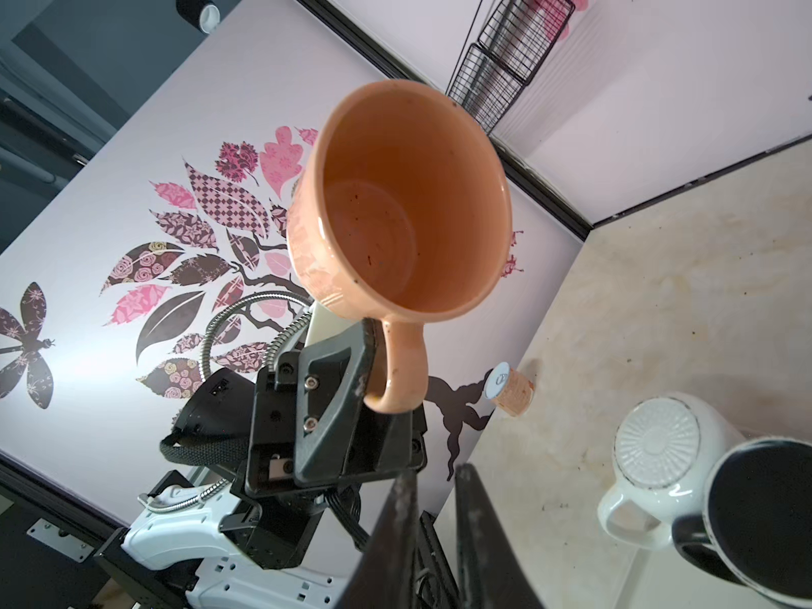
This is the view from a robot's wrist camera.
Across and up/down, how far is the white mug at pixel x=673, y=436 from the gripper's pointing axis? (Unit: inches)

The sideways and vertical offset from the gripper's axis to the white mug at pixel x=673, y=436 is 7.4 in to the right and 5.0 in down.

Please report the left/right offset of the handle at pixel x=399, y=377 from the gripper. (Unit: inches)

0.5 in to the left.

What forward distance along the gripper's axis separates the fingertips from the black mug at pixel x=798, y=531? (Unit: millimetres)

It's 39 mm.

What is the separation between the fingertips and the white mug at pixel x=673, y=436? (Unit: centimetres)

25.8 cm away.

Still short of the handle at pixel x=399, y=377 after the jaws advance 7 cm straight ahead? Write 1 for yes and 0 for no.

0

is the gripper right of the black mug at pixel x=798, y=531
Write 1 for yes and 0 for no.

0

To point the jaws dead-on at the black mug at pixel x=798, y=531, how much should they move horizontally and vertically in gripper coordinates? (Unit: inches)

Move 7.3 in to the right and 3.7 in down.

